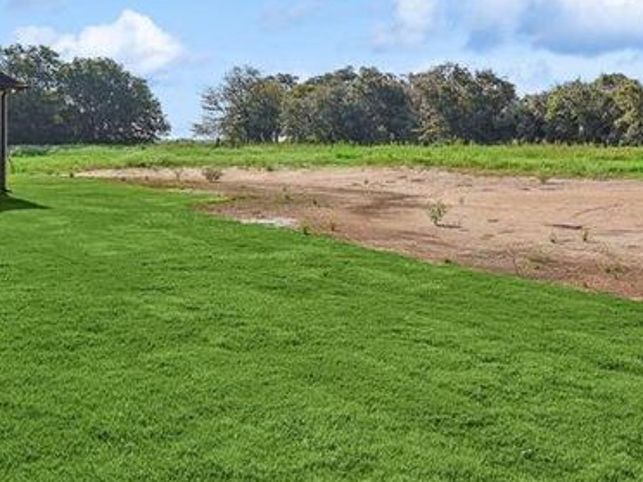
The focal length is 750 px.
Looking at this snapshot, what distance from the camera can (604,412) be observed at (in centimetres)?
451

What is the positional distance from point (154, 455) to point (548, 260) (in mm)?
7752

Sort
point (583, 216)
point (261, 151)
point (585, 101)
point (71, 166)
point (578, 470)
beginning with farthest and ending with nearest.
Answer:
point (585, 101) > point (261, 151) > point (71, 166) > point (583, 216) > point (578, 470)

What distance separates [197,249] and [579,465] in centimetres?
752

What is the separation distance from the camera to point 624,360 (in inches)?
216

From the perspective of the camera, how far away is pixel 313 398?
4.89 metres

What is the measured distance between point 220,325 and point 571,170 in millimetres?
27520

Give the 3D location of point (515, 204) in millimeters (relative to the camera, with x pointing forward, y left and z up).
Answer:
(19723, -5283, 980)

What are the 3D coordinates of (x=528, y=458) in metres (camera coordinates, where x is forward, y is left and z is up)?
(3.97, -1.11, -1.16)

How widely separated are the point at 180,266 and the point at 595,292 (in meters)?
4.84

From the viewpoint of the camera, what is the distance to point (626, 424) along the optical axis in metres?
4.30

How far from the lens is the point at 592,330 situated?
6.40m

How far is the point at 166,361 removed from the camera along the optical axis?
568cm

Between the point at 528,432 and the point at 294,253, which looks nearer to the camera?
the point at 528,432

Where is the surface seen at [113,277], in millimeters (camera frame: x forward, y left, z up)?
(8673, 2151, -353)

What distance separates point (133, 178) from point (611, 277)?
83.7 feet

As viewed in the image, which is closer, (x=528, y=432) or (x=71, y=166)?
(x=528, y=432)

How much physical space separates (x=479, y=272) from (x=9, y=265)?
5442 mm

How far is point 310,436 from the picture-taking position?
433 centimetres

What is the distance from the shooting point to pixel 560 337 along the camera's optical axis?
6.16 meters

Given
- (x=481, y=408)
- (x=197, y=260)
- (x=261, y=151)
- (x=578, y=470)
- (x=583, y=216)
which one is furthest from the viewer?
(x=261, y=151)

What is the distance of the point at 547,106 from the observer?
7199cm

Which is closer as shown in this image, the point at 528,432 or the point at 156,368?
the point at 528,432
